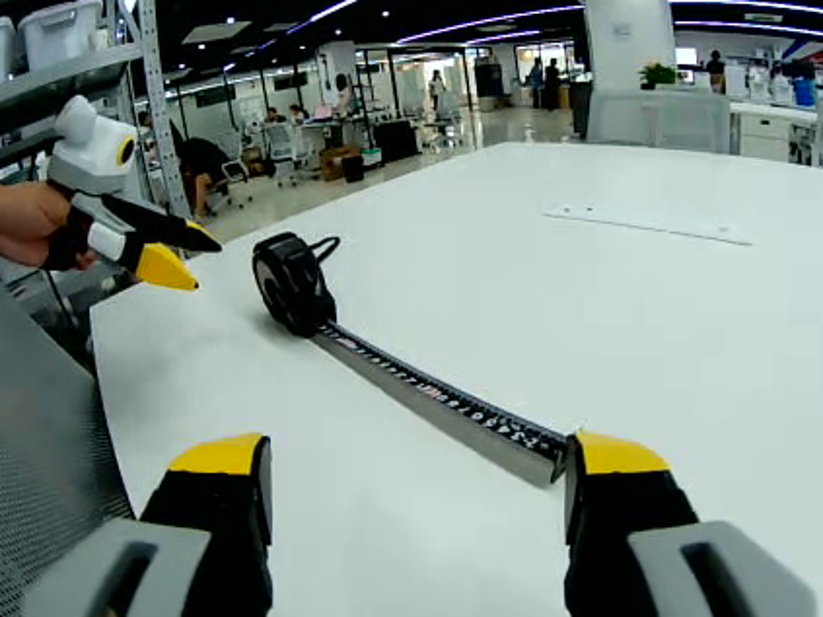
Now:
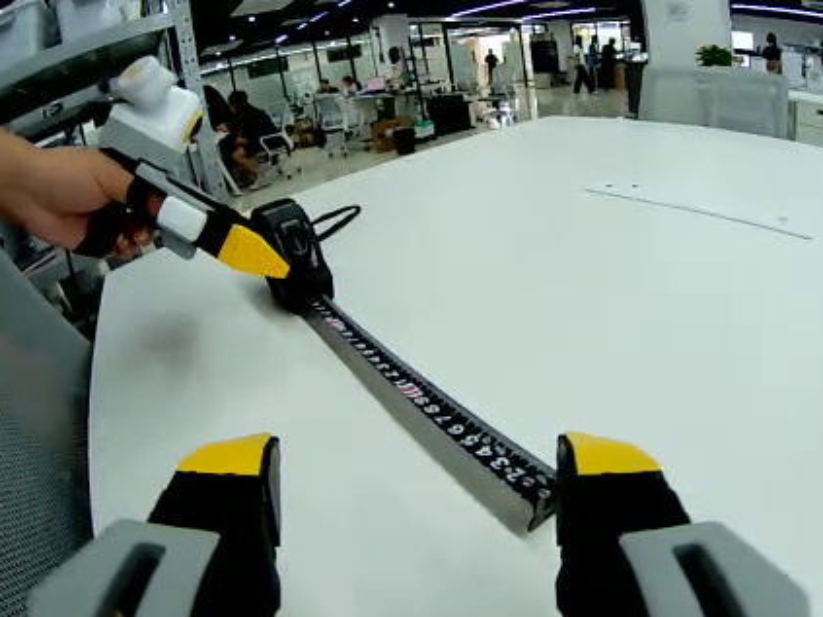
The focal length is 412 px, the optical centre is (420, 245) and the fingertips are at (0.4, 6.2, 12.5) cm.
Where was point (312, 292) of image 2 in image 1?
[318, 317]
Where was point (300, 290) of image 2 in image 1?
[307, 316]
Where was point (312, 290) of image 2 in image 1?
[318, 315]
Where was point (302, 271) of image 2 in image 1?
[308, 298]
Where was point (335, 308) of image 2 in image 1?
[342, 330]
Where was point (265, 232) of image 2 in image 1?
[272, 264]
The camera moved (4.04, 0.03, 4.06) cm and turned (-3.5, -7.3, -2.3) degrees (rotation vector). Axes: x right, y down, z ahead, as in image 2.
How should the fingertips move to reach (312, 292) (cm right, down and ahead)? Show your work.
Match in image 1: (318, 317)
Lens distortion: small
With the camera's turn undone = (318, 317) rotated by (3.5, 7.3, 2.3) degrees = (371, 287)
Disparity in x = 371 - 312 = 59 px
Pixels from centre = 371 - 420 = -49 px
Depth = (focal length * move right - pixels from centre * move ahead) / disparity = (412 * 4.04 - (-49) * 4.06) / 59 = (1664.48 - (-198.94)) / 59 = 1863.42 / 59 = 31.6 cm
Right of the camera ~ -8.5 cm
Down from the camera ~ 3.8 cm
From the fingertips = (right, down, depth) - fingertips = (-8.5, 3.8, 31.6) - (0.4, 6.2, 12.5) = (-8.9, -2.4, 19.1) cm
Would the fingertips close on that exact spot? no
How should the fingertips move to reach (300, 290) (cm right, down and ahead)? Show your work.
Match in image 1: (307, 316)
Lens distortion: small
With the camera's turn undone = (307, 316) rotated by (3.5, 7.3, 2.3) degrees = (360, 285)
Disparity in x = 360 - 300 = 60 px
Pixels from centre = 360 - 420 = -60 px
Depth = (focal length * move right - pixels from centre * move ahead) / disparity = (412 * 4.04 - (-60) * 4.06) / 60 = (1664.48 - (-243.6)) / 60 = 1908.08 / 60 = 31.8 cm
Right of the camera ~ -9.5 cm
Down from the camera ~ 3.6 cm
From the fingertips = (right, down, depth) - fingertips = (-9.5, 3.6, 31.8) - (0.4, 6.2, 12.5) = (-9.9, -2.6, 19.3) cm
Would the fingertips close on that exact spot? no
